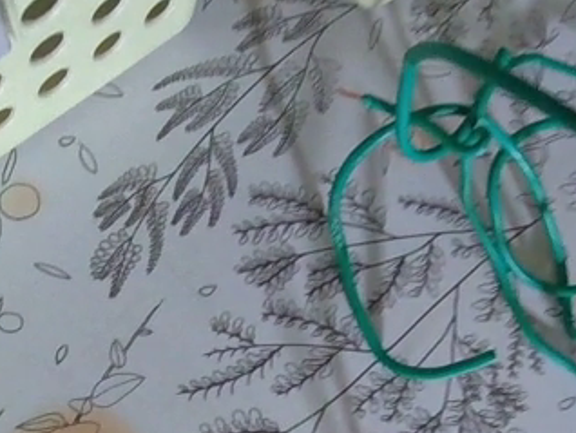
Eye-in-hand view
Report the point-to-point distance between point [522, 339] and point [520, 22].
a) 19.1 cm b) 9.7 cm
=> b
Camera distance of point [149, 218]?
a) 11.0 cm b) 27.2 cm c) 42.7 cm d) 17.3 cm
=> d
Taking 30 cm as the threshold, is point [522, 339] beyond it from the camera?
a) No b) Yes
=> a
